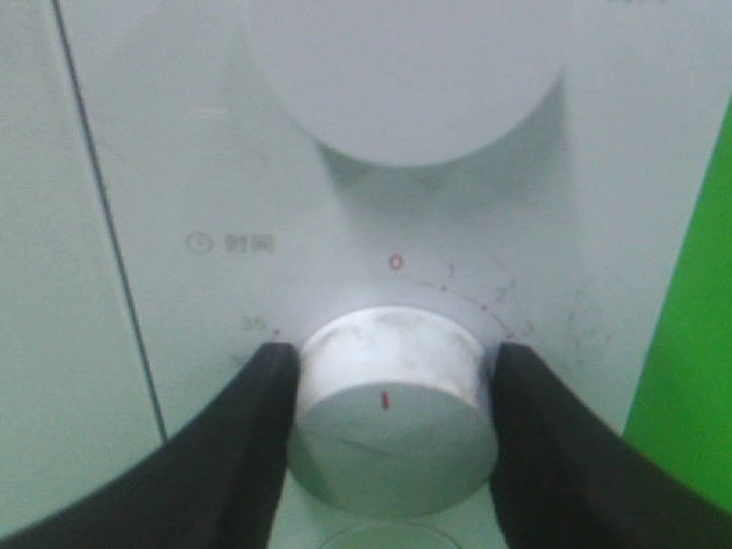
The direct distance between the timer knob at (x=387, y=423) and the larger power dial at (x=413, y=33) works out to 6.3 centimetres.
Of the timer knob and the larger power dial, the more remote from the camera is the timer knob.
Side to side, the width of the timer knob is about 3.2 centimetres.
